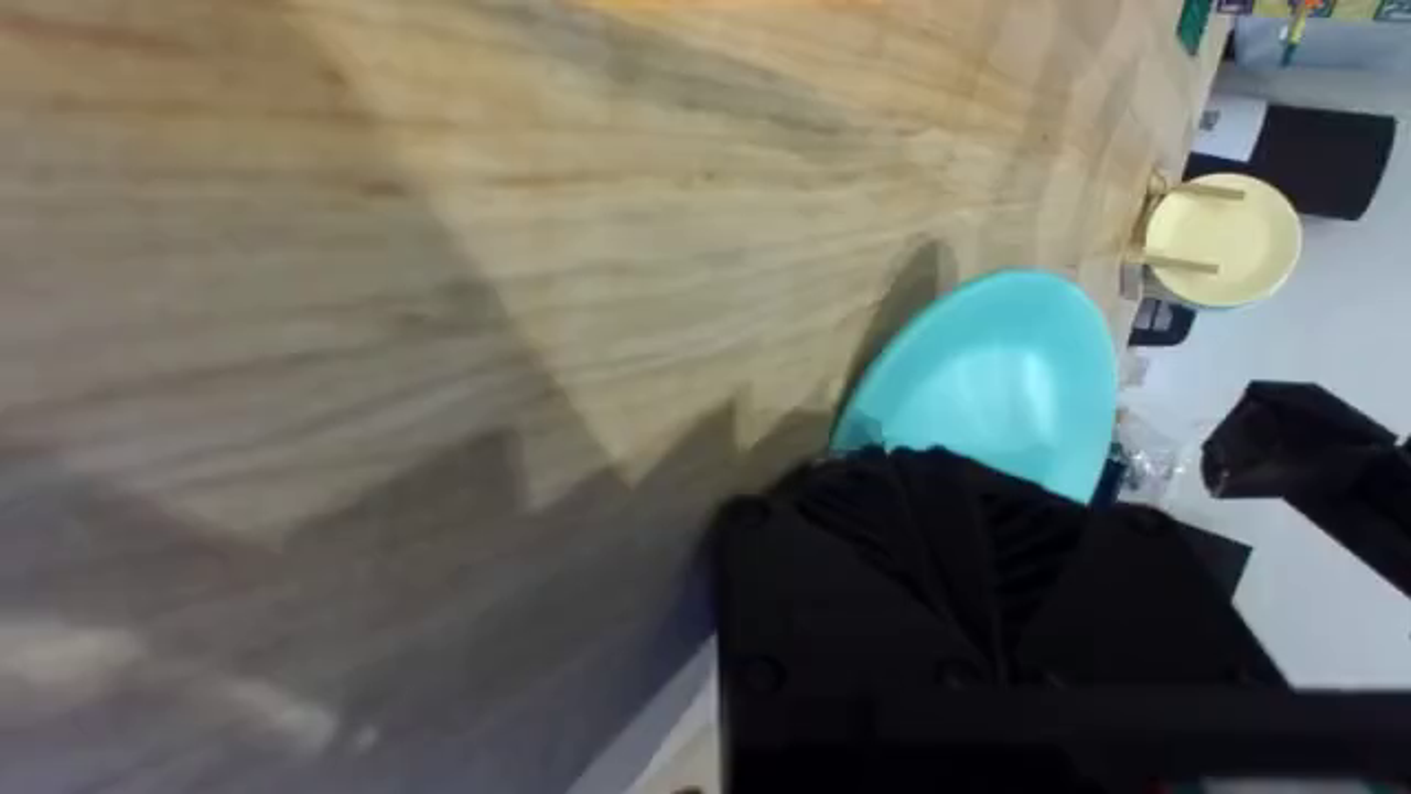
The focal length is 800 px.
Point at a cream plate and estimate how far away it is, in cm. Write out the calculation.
Pixel: (1224, 239)
Edges: (1224, 175), (1224, 305)
Size in pixels = 305 - 175 = 130 px
Physical size ≈ 11.4 cm
Depth = focal length * physical size / size in pixels = 800 * 11.4 / 130 = 70.2 cm
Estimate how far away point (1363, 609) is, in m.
2.203
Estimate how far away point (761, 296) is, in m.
0.145
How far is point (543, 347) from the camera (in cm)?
10.0
